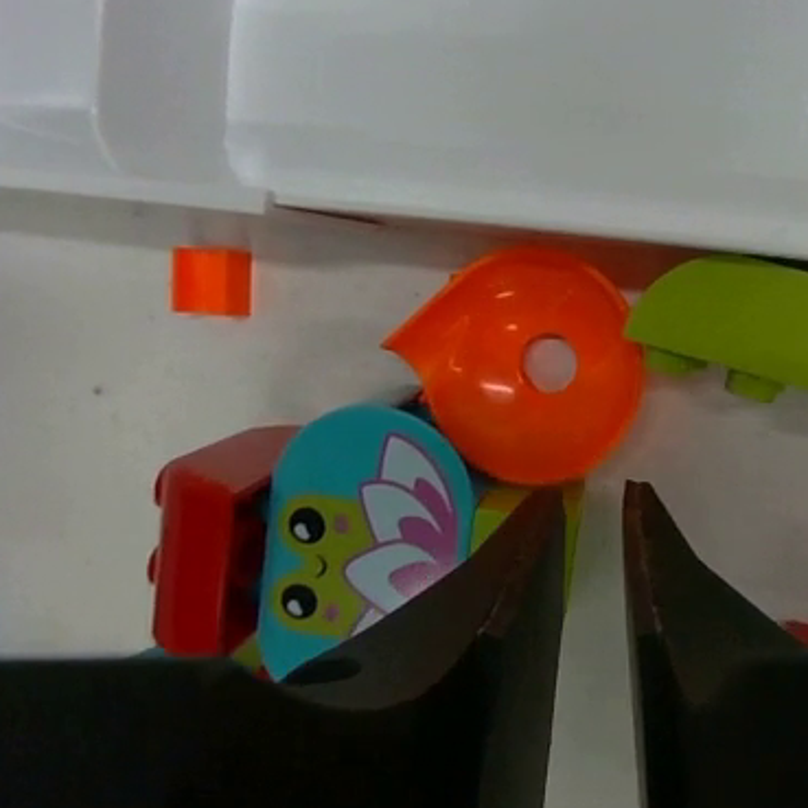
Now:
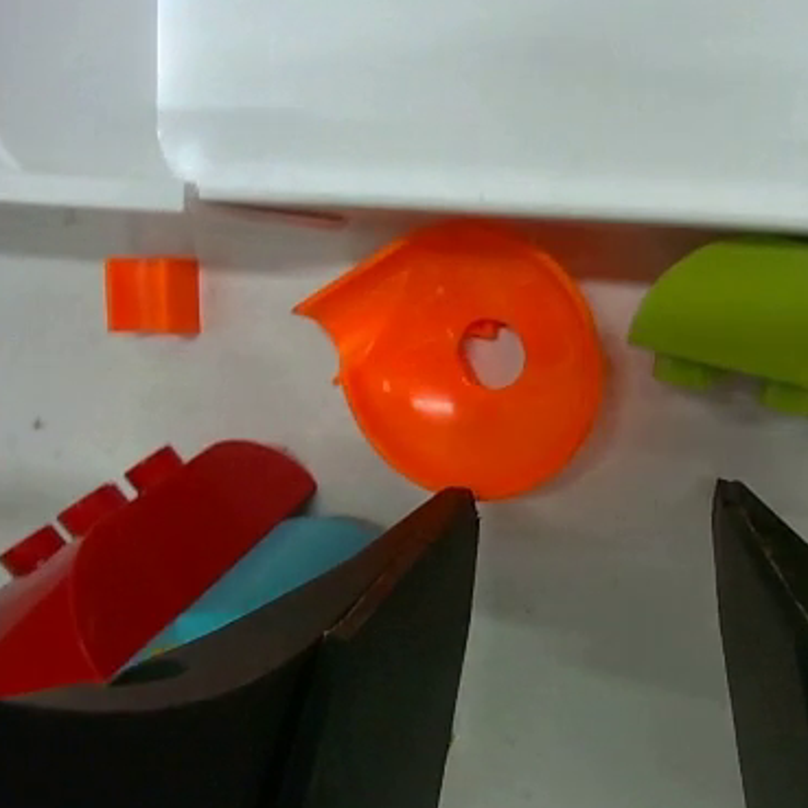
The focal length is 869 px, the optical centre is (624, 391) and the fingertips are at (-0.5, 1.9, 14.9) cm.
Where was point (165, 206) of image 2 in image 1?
[248, 208]
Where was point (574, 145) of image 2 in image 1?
[586, 169]
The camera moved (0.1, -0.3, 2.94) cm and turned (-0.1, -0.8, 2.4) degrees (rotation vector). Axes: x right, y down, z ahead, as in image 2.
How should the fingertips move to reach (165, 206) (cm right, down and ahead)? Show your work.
In image 1: (248, 208)
Lens distortion: small
With the camera's turn undone = (248, 208) rotated by (0.1, 0.8, -2.4) degrees = (255, 223)
Shift in x = 255 - 165 = 90 px
Pixels from centre = 255 - 624 = -369 px
Depth = (focal length · move right - pixels from centre · move ahead) / shift = (869 · 0.1 - (-369) · 2.94) / 90 = (86.9 - (-1084.86)) / 90 = 1171.76 / 90 = 13.0 cm
Right of the camera = (x - centre x) · depth / focal length = (165 - 624) · 13.0 / 869 = -6.9 cm
Down from the camera = (y - centre y) · depth / focal length = (206 - 391) · 13.0 / 869 = -2.8 cm
From the fingertips = (right, down, depth) - fingertips = (-6.9, -2.8, 13.0) - (-0.5, 1.9, 14.9) = (-6.4, -4.7, -1.9) cm
Would closing now pinch that exact spot? no
